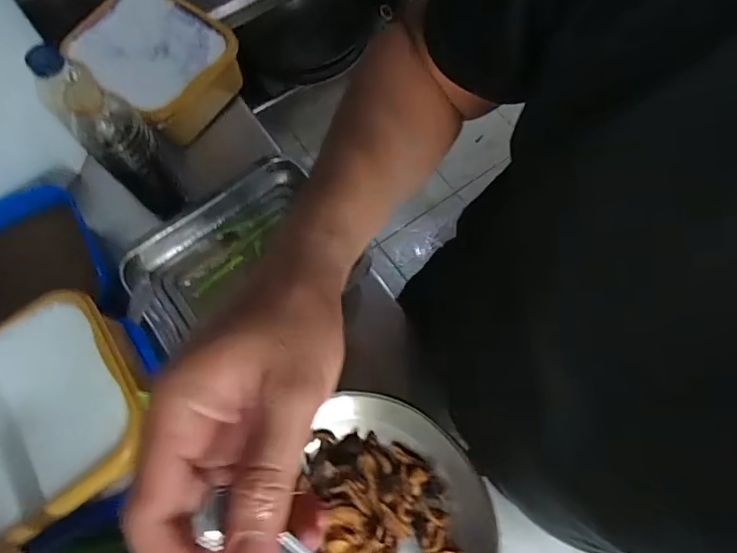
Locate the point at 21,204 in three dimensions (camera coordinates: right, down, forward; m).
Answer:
(-0.402, -0.082, 0.534)

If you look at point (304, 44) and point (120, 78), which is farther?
point (304, 44)

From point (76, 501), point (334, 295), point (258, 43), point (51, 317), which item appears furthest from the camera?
point (258, 43)

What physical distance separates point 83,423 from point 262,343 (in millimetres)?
284

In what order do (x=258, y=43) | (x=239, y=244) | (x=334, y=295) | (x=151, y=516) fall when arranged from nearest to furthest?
1. (x=151, y=516)
2. (x=334, y=295)
3. (x=239, y=244)
4. (x=258, y=43)

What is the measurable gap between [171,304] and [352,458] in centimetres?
26.1

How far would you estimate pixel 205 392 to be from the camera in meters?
0.184

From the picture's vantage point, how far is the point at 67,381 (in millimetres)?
389

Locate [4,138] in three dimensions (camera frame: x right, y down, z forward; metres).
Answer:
(-0.444, -0.168, 0.558)

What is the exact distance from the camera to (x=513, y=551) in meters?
0.496

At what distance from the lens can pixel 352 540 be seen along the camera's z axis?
416mm

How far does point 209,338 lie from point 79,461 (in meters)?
0.276

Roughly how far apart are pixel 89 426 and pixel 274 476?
11.07 inches

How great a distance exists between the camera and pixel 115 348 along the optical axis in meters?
0.394

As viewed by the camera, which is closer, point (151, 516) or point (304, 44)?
point (151, 516)

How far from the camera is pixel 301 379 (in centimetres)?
19.0

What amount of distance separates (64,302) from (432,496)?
1.170ft

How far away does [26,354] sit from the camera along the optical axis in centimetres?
39.0

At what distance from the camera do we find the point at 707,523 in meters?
0.269

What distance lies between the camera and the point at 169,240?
1.812ft

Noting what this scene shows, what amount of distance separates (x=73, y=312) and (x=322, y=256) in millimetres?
293

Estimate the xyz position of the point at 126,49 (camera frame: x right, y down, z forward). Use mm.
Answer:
(-304, -284, 581)

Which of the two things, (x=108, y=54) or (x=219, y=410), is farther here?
(x=108, y=54)
